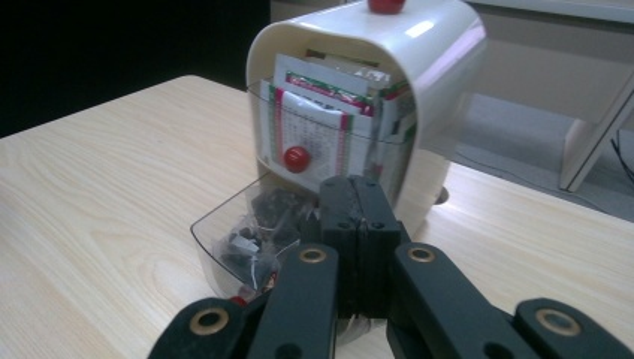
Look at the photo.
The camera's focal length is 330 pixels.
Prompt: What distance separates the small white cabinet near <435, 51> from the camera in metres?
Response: 0.188 m

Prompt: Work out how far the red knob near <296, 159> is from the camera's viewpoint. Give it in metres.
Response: 0.202 m

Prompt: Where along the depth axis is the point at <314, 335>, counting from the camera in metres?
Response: 0.050 m

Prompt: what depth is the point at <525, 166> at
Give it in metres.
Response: 1.539 m

